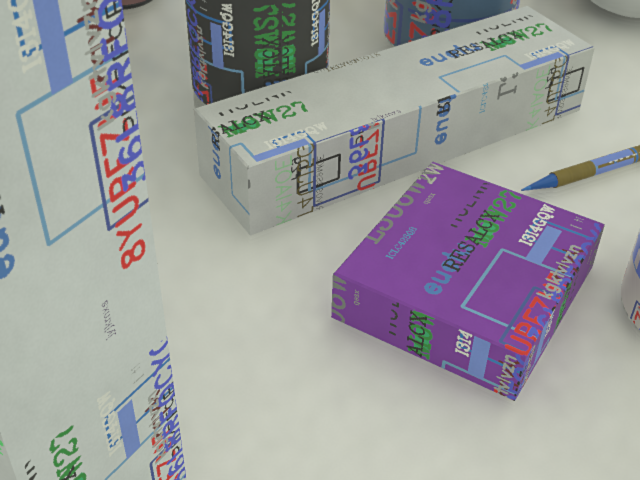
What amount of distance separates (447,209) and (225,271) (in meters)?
0.095

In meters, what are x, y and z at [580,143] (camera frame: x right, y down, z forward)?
(0.129, -0.048, 0.456)

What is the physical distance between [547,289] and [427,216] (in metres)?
0.058

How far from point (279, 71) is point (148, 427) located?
20.8cm

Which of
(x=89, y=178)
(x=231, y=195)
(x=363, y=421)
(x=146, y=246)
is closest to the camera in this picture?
(x=89, y=178)

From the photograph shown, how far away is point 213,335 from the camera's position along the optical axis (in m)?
0.356

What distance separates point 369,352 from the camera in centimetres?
35.1

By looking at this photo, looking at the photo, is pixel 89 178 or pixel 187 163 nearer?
pixel 89 178

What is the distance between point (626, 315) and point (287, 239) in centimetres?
14.3

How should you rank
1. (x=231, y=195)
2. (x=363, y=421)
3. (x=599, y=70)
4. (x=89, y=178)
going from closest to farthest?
1. (x=89, y=178)
2. (x=363, y=421)
3. (x=231, y=195)
4. (x=599, y=70)

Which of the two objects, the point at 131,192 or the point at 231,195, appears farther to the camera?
the point at 231,195

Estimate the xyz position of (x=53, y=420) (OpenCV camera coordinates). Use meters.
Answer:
(-0.066, 0.044, 0.227)

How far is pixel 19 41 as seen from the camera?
0.171 metres

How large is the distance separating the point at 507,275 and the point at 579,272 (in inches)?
1.26

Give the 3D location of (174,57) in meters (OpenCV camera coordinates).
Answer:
(-0.080, -0.101, 0.511)

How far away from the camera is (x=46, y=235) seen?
19.8cm

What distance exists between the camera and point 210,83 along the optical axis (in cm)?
43.7

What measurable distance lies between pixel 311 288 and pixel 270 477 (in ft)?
0.299

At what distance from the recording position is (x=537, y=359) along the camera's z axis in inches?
13.60

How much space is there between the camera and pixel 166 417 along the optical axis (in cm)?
27.5

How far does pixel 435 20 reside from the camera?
1.595 ft

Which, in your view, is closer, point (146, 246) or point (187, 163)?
point (146, 246)

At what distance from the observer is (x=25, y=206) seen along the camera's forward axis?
190 millimetres
